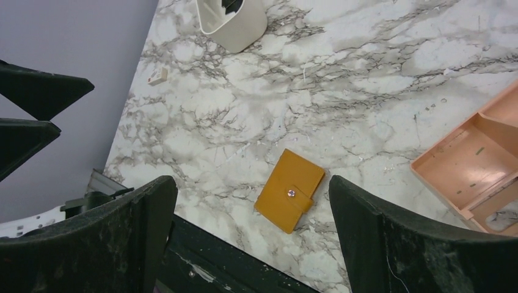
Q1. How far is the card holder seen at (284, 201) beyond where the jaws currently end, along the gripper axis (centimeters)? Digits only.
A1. 10.5

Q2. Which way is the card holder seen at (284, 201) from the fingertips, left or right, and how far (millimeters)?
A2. right 40

